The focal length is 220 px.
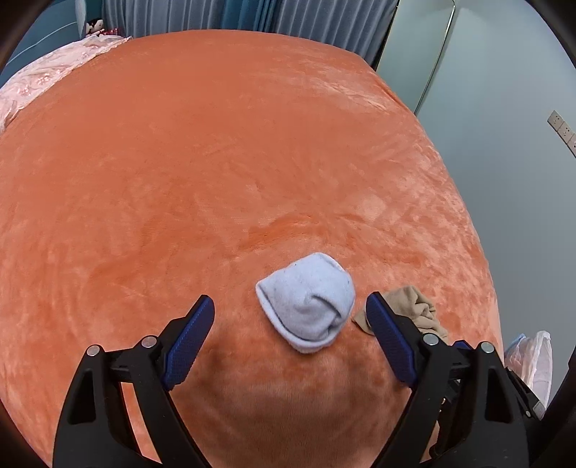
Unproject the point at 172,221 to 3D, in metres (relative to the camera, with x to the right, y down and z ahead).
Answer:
(-0.099, -0.010, 0.171)

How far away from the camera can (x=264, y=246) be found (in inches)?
6.98

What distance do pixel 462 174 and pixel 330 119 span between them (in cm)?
127.1

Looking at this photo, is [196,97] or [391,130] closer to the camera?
[196,97]

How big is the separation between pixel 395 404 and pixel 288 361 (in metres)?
0.102

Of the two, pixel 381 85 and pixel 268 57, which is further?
pixel 381 85

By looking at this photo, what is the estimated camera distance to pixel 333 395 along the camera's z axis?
0.126 meters

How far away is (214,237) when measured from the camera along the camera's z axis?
172 mm

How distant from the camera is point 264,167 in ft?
0.734

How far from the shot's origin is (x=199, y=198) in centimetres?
18.8

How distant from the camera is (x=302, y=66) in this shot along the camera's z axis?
463 mm

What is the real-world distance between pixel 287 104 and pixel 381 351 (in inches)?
13.90

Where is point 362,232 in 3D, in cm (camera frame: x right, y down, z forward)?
(7.0, -0.1, 20.4)

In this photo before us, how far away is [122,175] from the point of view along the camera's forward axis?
18.3 cm

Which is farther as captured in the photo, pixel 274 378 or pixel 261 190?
pixel 261 190

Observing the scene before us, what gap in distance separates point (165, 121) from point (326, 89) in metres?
0.328

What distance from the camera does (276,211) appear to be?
0.197 meters

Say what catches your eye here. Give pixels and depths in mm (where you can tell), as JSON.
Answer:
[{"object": "balled pale blue-white sock", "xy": [308, 301], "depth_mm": 100}, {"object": "orange bedspread", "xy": [252, 162], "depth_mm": 224}, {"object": "thin plastic bag", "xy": [533, 360]}]
